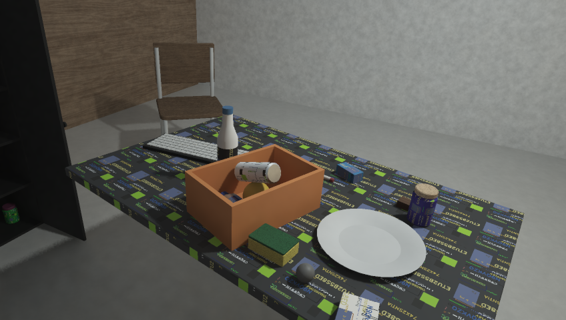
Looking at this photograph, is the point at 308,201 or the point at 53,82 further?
the point at 53,82

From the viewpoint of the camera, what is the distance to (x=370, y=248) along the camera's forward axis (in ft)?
2.954

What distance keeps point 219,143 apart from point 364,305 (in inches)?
23.45

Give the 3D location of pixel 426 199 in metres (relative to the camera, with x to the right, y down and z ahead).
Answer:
(0.367, 0.100, 0.963)

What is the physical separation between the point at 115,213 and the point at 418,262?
1893mm

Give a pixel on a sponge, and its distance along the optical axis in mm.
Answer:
(273, 244), 836 mm

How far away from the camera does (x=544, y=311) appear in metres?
1.764

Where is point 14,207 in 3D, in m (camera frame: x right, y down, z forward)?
(-1.447, 0.257, 2.032)

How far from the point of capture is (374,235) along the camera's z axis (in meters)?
0.946

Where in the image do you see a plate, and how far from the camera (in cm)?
(371,243), 91.9 cm

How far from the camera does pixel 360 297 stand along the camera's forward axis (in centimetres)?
76.5

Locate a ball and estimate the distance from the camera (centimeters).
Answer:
(305, 273), 76.9 centimeters

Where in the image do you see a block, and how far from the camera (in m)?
(403,203), 1.066 m

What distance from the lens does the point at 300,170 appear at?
41.51 inches

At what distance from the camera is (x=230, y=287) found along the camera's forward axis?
1.768 metres

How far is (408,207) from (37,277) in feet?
5.525

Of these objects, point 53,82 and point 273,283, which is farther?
point 53,82

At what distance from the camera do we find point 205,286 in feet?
5.779

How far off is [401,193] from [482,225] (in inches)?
9.14

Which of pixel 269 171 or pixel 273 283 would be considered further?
pixel 269 171

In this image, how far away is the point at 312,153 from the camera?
54.15 inches
